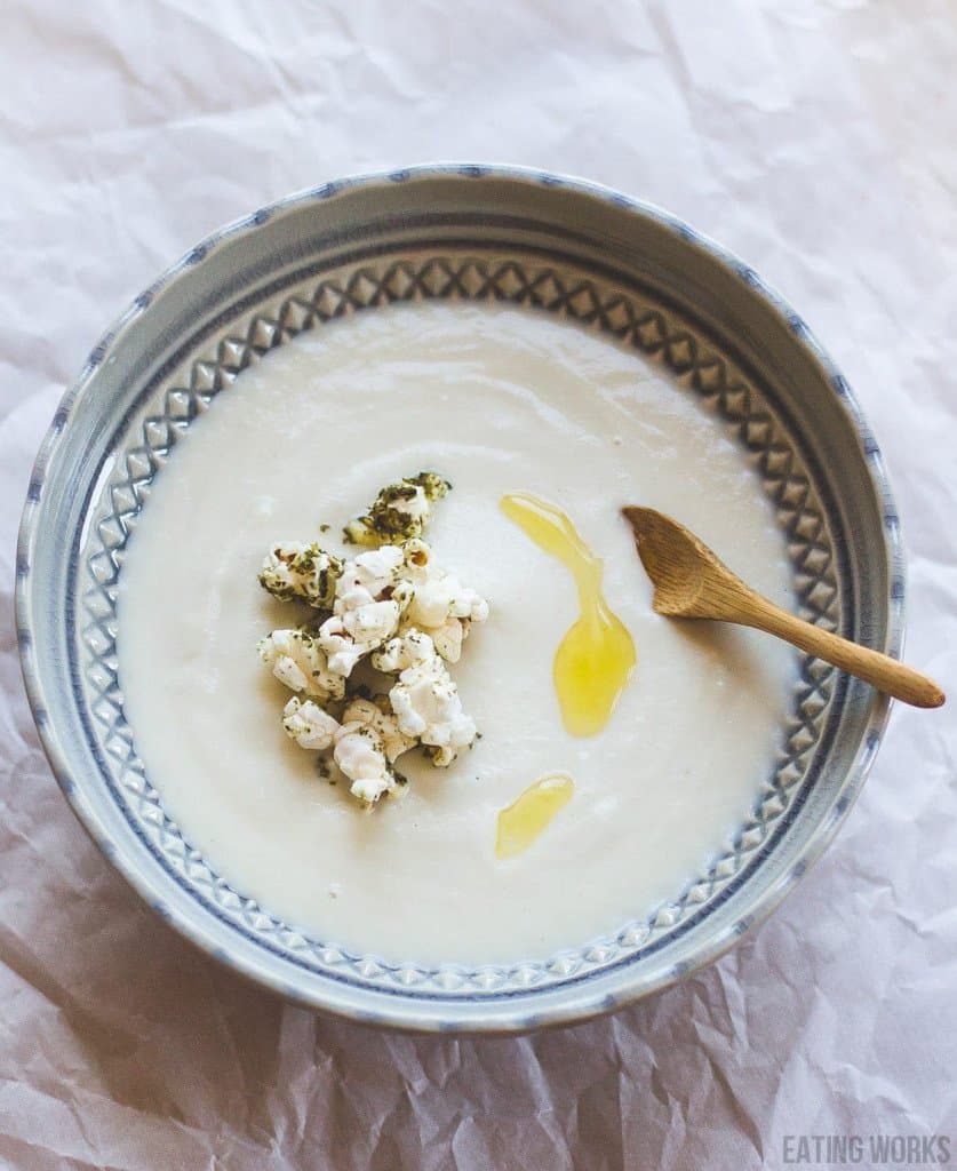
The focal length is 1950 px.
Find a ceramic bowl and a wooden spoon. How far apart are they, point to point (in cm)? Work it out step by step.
Ceramic bowl: at (473, 263), depth ≈ 44.7 cm
Wooden spoon: at (747, 607), depth ≈ 41.9 cm
Difference in the image plane ≈ 9.8 cm
Depth difference = 44.7 - 41.9 = 2.8 cm
Total distance = sqrt(difference in the image plane^2 + depth difference^2) = sqrt(9.8^2 + 2.8^2) = 10.2 cm
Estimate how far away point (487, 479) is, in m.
0.44
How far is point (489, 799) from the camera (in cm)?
41.7
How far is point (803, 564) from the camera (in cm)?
43.3
